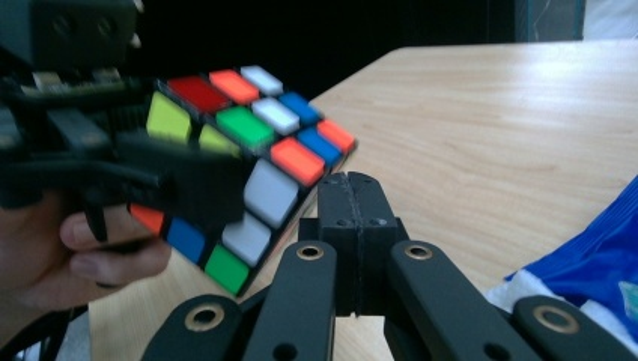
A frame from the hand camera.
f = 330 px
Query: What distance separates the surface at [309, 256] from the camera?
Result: 3.4 in.
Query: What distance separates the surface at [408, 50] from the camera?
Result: 23.2 in.
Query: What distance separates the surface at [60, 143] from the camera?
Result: 3.6 in.
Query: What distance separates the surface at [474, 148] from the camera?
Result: 11.8 in.
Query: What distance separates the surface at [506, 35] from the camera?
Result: 48.7 in.
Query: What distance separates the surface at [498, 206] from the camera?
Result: 9.3 in.
